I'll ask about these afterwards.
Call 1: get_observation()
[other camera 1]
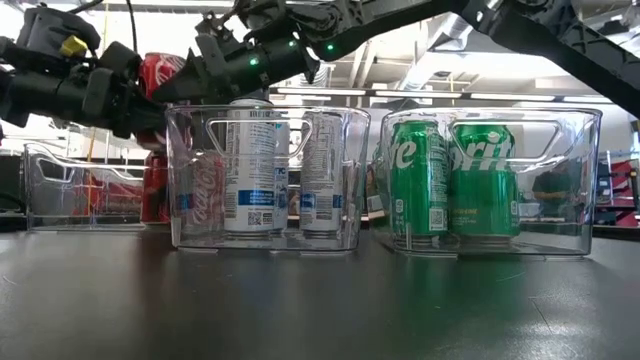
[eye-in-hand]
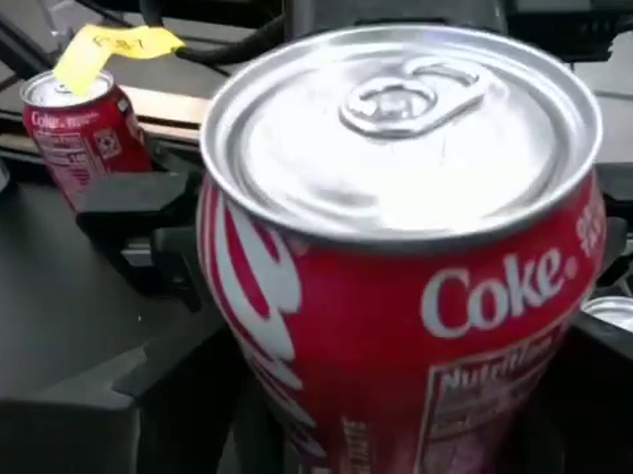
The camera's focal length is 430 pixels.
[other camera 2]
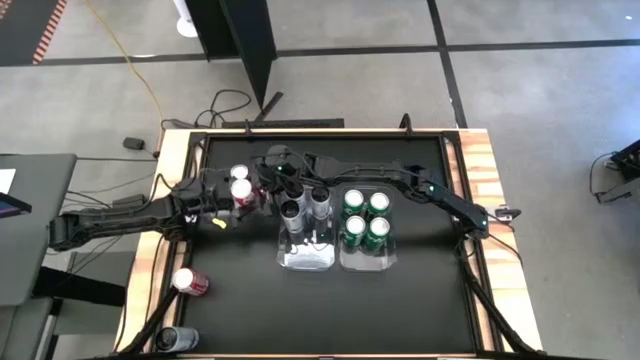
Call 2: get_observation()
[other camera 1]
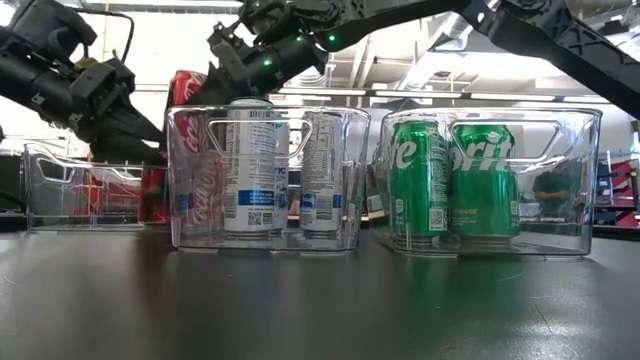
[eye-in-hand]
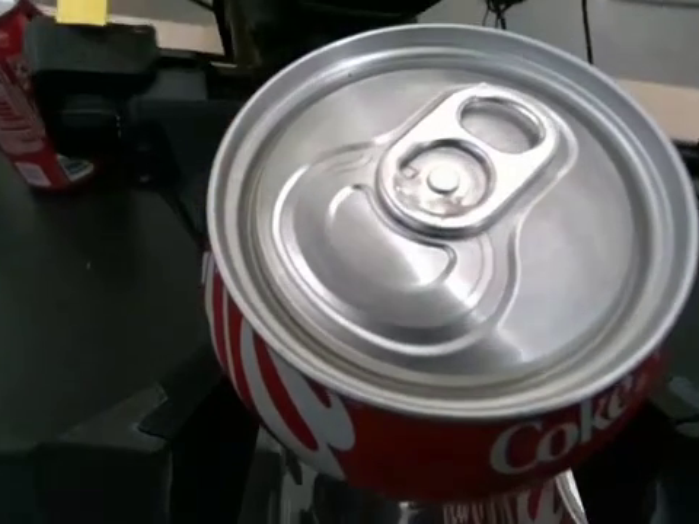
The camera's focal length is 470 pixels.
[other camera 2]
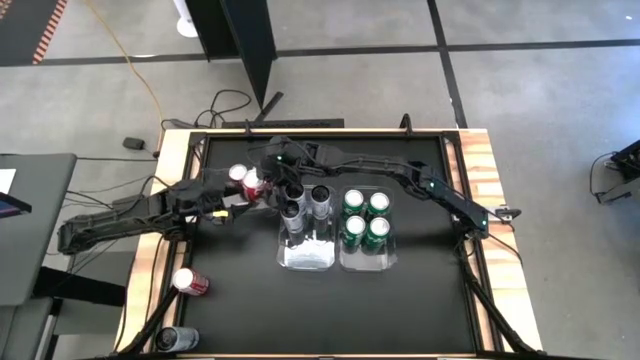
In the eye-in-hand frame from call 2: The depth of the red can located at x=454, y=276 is 6.2 cm.
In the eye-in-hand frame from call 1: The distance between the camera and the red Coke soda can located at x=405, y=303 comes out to 5.1 cm.
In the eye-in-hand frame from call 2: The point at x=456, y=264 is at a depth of 6.2 cm.
